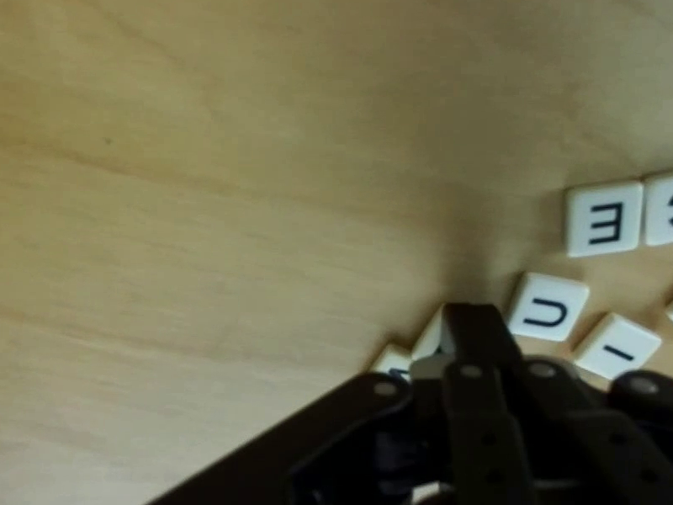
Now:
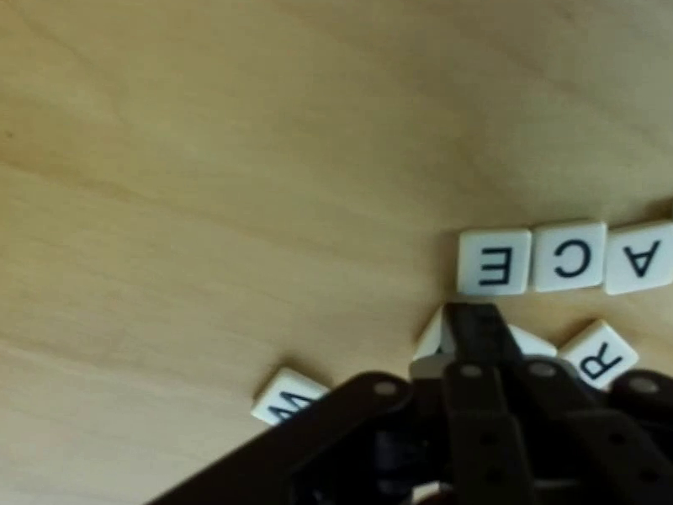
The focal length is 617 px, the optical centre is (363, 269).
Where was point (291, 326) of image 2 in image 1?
[395, 304]
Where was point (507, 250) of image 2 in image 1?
[618, 205]
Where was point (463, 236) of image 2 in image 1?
[571, 196]
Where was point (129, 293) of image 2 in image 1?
[234, 285]
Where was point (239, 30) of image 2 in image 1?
[327, 7]
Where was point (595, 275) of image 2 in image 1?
out of view
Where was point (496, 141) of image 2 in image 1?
[602, 92]
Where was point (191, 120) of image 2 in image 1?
[284, 106]
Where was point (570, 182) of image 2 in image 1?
out of view
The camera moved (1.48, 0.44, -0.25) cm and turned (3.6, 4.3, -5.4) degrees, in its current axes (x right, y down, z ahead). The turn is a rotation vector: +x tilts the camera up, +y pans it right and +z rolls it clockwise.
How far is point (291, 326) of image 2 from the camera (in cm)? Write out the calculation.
Same point in image 1: (395, 304)
Lens distortion: small
Without the rotation = (395, 304) rotated by (-3.6, -4.3, 5.4) degrees = (343, 344)
Parallax in x = 343 - 291 = 52 px
Pixels from centre = 343 - 363 = -20 px
Depth = (focal length * move right - pixels from centre * move ahead) / parallax = (617 * 1.48 - (-20) * (-0.25)) / 52 = (913.16 - 5) / 52 = 908.16 / 52 = 17.5 cm
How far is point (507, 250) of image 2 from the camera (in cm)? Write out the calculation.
Same point in image 1: (618, 205)
Lens distortion: small
Without the rotation = (618, 205) rotated by (-3.6, -4.3, 5.4) degrees = (568, 267)
Parallax in x = 568 - 507 = 61 px
Pixels from centre = 568 - 363 = 205 px
Depth = (focal length * move right - pixels from centre * move ahead) / parallax = (617 * 1.48 - 205 * (-0.25)) / 61 = (913.16 - (-51.25)) / 61 = 964.41 / 61 = 15.8 cm
